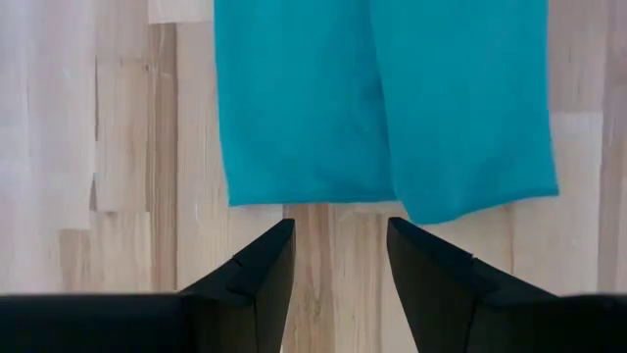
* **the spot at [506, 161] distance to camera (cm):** 17.8
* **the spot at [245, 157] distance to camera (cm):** 19.5
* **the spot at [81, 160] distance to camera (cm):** 21.0
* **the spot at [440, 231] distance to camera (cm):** 18.6
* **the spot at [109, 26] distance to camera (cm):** 20.5
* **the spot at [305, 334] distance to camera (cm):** 19.7
